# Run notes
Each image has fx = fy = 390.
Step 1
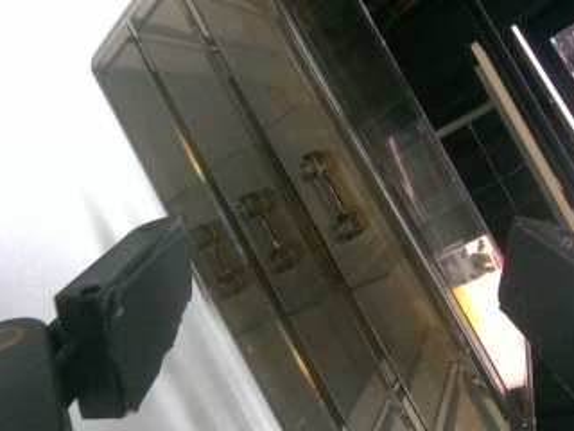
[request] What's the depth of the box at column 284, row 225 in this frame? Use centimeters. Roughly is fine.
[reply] about 16 cm
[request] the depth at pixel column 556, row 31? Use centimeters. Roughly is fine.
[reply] about 126 cm
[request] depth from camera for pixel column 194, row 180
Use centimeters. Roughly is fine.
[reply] about 18 cm
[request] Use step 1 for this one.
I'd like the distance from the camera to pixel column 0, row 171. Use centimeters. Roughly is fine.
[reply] about 15 cm
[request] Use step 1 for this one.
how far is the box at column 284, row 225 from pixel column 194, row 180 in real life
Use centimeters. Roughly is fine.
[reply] about 5 cm
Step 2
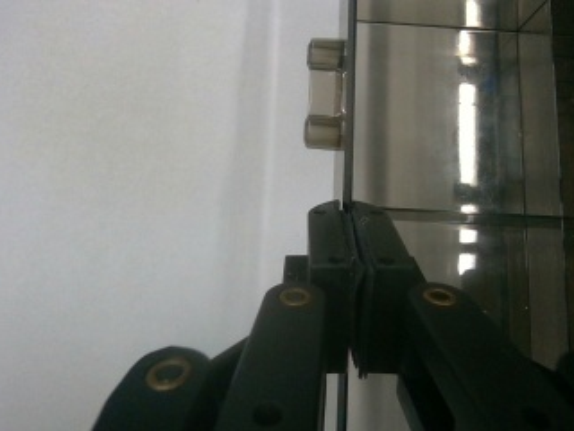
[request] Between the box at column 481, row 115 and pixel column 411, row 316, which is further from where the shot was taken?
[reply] the box at column 481, row 115
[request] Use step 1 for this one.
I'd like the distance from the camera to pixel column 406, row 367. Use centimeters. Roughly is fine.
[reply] about 15 cm
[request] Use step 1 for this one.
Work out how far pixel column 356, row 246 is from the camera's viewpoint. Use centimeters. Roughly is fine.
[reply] about 15 cm
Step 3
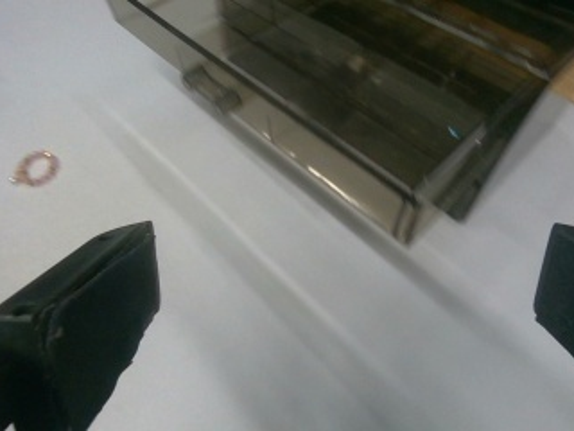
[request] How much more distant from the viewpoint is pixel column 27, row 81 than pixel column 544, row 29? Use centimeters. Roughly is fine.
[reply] about 7 cm
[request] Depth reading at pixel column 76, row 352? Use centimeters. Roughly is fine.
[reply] about 5 cm
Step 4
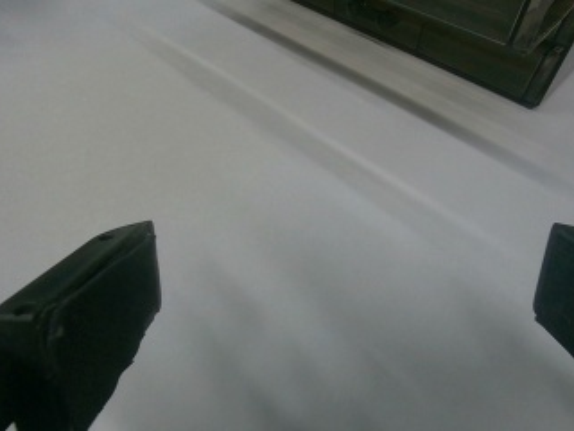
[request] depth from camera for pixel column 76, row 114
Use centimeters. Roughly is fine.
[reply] about 22 cm
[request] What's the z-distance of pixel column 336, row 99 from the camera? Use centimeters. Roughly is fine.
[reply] about 22 cm
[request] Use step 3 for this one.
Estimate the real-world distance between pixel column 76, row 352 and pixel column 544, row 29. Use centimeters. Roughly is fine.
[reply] about 32 cm
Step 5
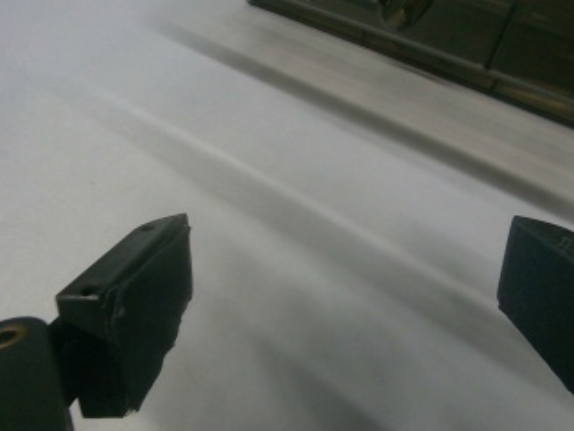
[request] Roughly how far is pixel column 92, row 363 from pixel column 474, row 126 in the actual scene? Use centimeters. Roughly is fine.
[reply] about 17 cm
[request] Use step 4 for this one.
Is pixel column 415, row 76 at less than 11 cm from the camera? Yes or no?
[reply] no
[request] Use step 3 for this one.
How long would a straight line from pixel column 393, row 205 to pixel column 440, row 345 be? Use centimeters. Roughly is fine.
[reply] about 10 cm
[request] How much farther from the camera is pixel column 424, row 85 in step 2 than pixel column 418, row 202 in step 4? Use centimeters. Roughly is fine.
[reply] 3 cm
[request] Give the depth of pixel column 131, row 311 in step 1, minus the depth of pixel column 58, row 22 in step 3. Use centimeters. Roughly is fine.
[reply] -30 cm
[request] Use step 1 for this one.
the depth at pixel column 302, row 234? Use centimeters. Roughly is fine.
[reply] about 16 cm
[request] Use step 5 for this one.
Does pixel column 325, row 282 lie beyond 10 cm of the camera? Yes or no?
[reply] yes
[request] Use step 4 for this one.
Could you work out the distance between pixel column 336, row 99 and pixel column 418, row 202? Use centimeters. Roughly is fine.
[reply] about 8 cm
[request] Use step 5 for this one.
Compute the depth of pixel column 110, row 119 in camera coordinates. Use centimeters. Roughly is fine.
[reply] about 19 cm
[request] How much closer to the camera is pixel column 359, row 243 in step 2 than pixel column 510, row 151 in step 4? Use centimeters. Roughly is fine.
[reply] 11 cm
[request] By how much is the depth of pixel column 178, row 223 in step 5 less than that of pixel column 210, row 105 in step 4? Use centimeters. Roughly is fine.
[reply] 13 cm
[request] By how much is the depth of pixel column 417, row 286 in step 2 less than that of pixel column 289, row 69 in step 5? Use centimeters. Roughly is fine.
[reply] 13 cm
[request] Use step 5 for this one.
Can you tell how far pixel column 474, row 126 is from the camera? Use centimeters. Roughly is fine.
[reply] about 18 cm
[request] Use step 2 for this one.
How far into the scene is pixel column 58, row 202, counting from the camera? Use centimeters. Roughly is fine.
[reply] about 19 cm
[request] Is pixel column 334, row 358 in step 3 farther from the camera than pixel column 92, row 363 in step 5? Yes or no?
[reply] yes
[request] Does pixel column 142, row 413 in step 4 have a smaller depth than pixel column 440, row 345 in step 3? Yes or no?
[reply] yes
